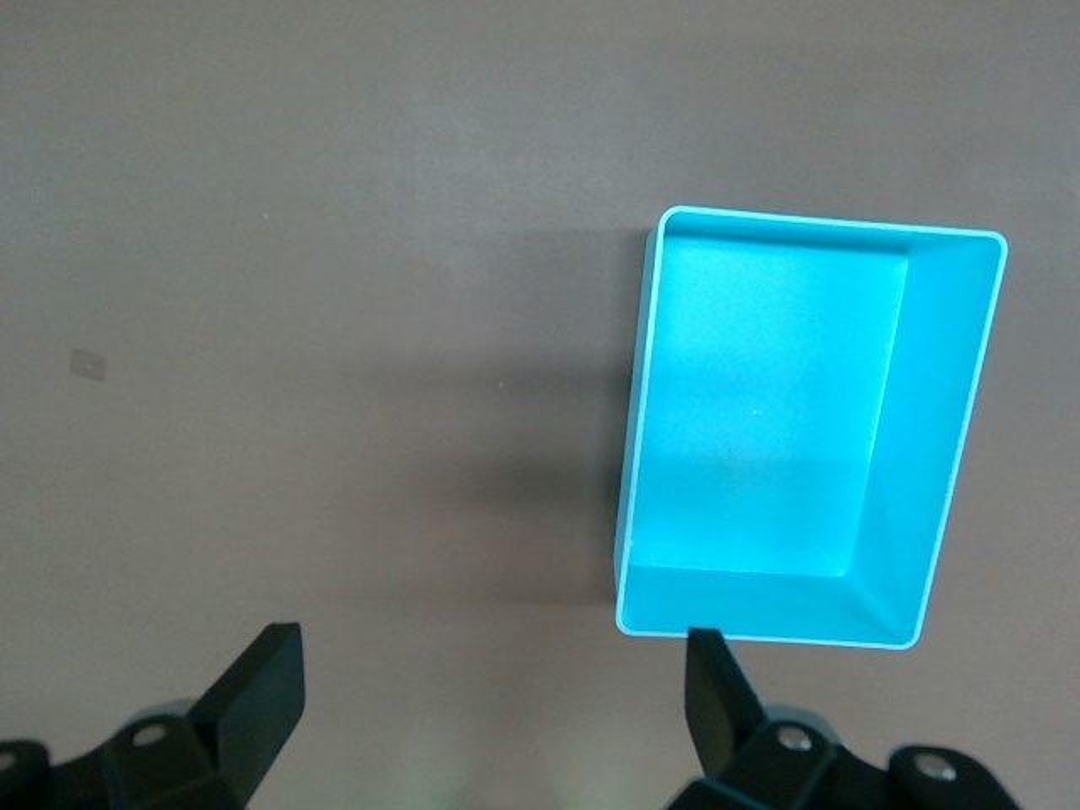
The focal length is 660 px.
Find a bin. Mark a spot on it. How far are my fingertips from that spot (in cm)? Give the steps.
Where the fingertips would meet: pixel (501, 645), depth ~ 16.4 cm
Bin: pixel (937, 424), depth ~ 49.1 cm
Forward = object depth - fingertip depth = 49.1 - 16.4 = 32.7 cm
Right of the fingertips ~ 30.9 cm
Down from the fingertips ~ -4.7 cm
Distance = sqrt(forward**2 + right**2 + down**2) = sqrt(32.7**2 + 30.9**2 + (-4.7)**2) = 45.2 cm
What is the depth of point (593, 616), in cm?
60.8
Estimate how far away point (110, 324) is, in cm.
54.4
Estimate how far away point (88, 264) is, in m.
0.53
